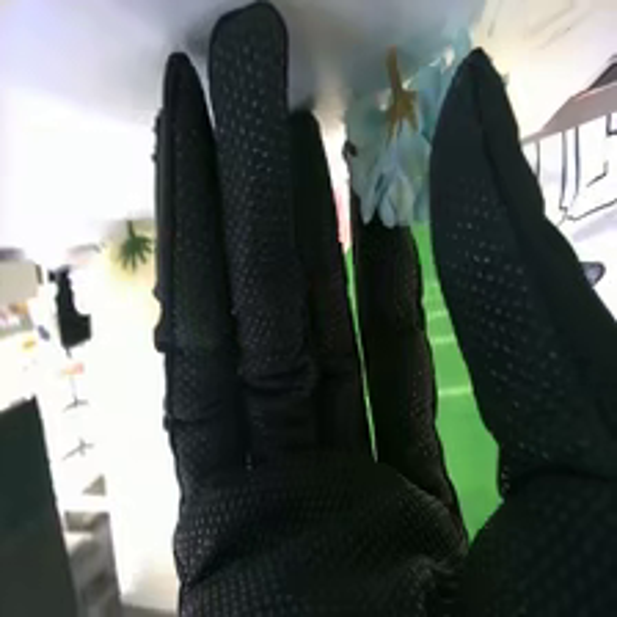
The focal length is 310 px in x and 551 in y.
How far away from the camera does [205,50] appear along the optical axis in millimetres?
74

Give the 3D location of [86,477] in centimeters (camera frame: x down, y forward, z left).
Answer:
(107.5, 343.5, 250.6)

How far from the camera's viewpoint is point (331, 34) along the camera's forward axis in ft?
0.285

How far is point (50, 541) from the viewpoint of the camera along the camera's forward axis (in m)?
0.751

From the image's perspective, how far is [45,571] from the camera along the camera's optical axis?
2.377 feet

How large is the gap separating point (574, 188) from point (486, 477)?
0.788 meters

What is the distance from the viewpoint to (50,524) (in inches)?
29.91

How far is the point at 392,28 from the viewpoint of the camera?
0.091m

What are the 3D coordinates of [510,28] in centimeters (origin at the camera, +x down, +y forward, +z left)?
(-5.5, 10.8, -7.0)

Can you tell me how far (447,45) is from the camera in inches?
4.05

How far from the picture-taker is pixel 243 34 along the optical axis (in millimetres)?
68

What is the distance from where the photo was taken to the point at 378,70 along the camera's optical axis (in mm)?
106

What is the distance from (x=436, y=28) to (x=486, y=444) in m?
1.294

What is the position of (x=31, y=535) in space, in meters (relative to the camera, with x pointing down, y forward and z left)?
(0.298, 0.713, 0.646)
